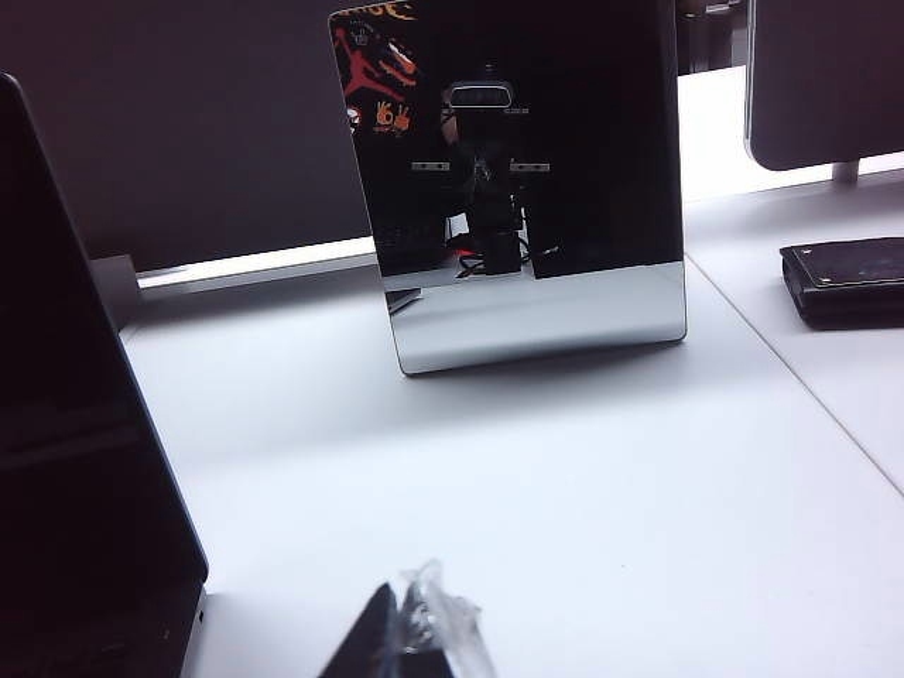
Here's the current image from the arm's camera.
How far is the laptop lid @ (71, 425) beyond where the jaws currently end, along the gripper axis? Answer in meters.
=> about 0.123 meters
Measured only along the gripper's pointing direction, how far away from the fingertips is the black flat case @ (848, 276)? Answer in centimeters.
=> about 32.7 centimeters
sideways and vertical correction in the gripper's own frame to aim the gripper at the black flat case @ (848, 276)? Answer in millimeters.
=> right: 258 millimeters and down: 107 millimeters
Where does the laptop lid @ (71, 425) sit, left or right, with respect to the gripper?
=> left
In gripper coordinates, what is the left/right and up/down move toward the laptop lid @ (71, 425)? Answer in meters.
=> left: 0.139 meters and down: 0.072 meters
